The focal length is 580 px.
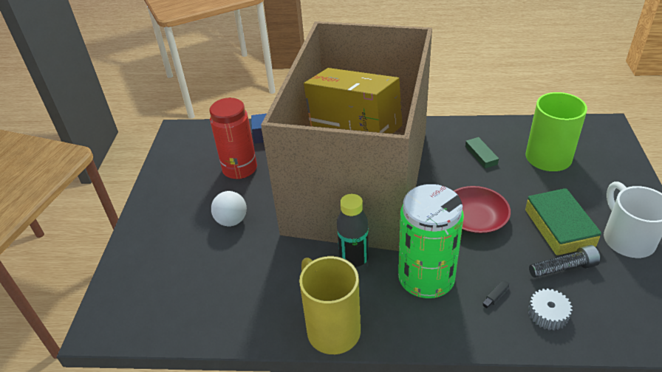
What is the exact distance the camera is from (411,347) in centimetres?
77.5

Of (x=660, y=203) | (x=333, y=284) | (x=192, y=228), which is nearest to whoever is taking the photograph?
(x=333, y=284)

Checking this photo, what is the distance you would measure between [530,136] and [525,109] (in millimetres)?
1526

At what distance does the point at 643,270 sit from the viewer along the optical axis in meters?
0.846

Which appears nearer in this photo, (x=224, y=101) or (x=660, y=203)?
(x=660, y=203)

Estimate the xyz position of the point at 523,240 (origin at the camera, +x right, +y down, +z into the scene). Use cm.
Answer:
(29.7, 8.5, 90.0)

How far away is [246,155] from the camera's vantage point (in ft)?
3.321

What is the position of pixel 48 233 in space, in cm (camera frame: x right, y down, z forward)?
(-100.1, 16.9, 207.0)

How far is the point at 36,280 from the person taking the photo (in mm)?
1912

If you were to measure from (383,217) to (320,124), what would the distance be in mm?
187

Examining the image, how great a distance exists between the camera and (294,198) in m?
0.874

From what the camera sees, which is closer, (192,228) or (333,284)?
(333,284)

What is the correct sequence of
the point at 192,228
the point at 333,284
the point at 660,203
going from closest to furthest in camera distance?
the point at 333,284 → the point at 660,203 → the point at 192,228

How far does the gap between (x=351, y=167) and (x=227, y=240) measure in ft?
0.856

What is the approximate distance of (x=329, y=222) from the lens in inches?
35.10

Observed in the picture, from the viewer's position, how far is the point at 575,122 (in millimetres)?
944

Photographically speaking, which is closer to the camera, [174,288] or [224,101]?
[174,288]

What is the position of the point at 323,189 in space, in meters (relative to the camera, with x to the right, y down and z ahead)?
(-0.010, 0.005, 0.846)

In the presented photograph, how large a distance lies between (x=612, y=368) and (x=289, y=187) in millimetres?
492

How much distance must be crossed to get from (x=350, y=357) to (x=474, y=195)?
0.357 m

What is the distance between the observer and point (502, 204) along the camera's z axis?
94.0 cm

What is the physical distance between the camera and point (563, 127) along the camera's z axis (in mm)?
949

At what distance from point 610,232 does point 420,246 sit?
1.061 feet
